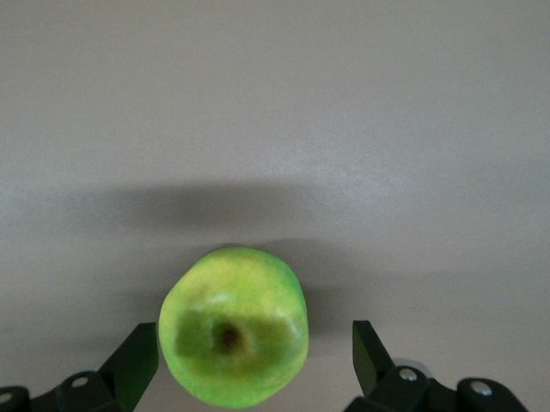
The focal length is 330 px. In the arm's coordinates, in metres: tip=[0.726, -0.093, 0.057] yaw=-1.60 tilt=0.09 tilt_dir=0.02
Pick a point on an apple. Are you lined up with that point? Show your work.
Apple: at (234, 300)
Going straight down, the gripper lands at: (255, 328)
Gap right in the picture: about -0.009 m
Gap up in the picture: about 0.014 m
Picture right, in the arm's axes = (cos(yaw), sin(yaw)) = (cos(-1.60), sin(-1.60)) = (-0.029, -1.000)
Picture up, in the arm's axes = (-sin(yaw), cos(yaw)) = (1.000, -0.029)
Move = gap right * picture right + gap up * picture up = -0.009 * (-0.029, -1.000) + 0.014 * (1.000, -0.029) = (0.014, 0.009) m
Goal = tip + move = (0.726, -0.093) + (0.014, 0.009) = (0.740, -0.084) m
Distance to move = sqrt(0.014^2 + 0.009^2) = 0.017 m
Lined up (within 0.02 m)? 0.017 < 0.02, so yes
